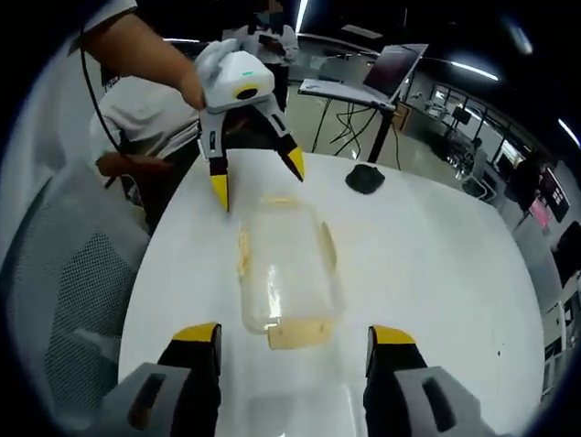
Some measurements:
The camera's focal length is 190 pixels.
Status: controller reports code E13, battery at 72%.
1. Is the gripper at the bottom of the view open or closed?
It is open, with its two fingers spread apart.
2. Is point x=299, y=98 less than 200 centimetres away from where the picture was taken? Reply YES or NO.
NO
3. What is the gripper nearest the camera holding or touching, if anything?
Nothing, as far as I can see.
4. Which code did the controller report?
The controller reported code E13.
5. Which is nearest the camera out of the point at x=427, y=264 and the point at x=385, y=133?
It's the point at x=427, y=264.
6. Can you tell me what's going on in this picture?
A fisheye view from a gripper shows a clear plastic container on a white table in an office-like room, with a second yellow-tipped gripper held by a person across from it.
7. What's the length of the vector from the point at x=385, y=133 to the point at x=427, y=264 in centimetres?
It comes to 55.5 centimetres.
